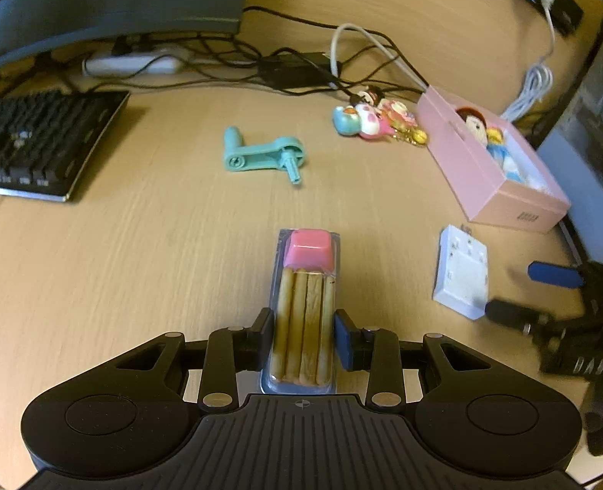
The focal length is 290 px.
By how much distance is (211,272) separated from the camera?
178 mm

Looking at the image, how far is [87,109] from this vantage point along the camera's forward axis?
0.186m

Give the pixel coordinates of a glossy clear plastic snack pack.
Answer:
(306, 301)

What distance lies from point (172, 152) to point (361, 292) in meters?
0.202

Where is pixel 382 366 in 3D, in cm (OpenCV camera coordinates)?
(2.3, 3.4, 7.4)

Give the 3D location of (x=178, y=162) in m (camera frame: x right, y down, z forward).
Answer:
(-0.108, -0.072, 0.227)

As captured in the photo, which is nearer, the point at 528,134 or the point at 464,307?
the point at 464,307

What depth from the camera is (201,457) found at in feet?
0.137

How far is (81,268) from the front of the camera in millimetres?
153

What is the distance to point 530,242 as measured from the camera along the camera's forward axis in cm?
29.1

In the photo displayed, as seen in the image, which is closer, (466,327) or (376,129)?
(466,327)

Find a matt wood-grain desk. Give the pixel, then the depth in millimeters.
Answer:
(148, 244), 177 millimeters

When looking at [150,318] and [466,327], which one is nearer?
[150,318]

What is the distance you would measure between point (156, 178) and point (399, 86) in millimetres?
405

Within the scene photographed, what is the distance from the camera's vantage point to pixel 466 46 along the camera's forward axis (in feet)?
1.073

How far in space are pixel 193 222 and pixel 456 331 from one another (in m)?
0.217

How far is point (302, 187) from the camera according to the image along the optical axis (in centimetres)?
24.1

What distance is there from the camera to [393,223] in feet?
0.794

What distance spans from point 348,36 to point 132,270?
16.63 inches
